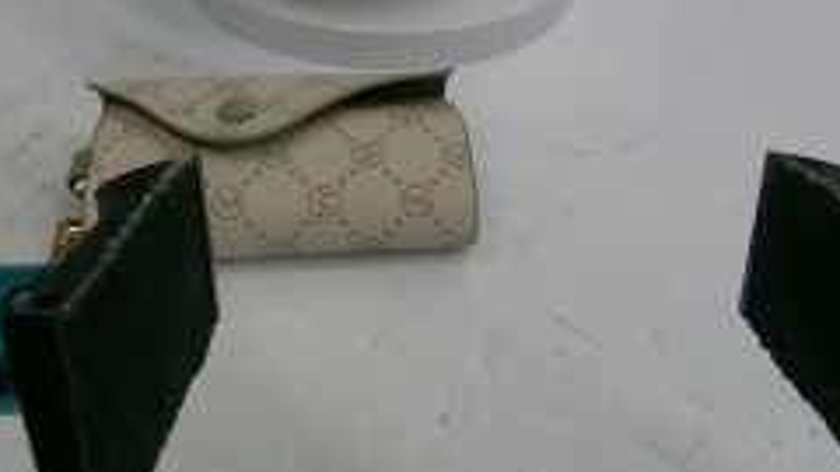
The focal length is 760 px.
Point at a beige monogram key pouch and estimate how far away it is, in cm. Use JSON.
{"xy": [334, 152], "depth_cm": 20.1}
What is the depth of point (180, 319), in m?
0.097
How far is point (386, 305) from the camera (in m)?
0.198
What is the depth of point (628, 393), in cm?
18.4
